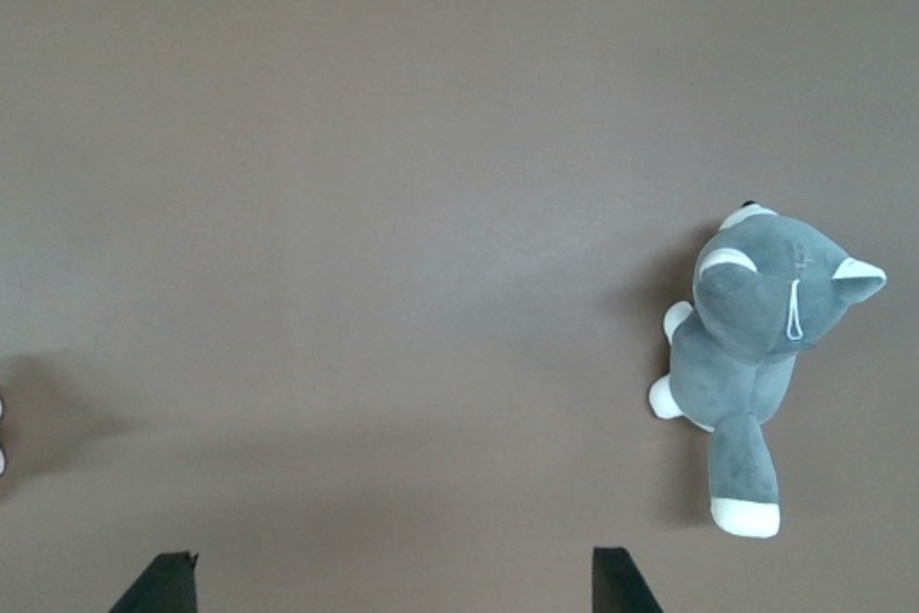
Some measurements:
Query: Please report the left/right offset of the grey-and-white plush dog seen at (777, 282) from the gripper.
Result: right by 0.266 m
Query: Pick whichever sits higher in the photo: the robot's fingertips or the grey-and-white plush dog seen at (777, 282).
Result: the grey-and-white plush dog seen at (777, 282)
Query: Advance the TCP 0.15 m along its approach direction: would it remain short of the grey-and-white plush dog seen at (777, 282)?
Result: yep
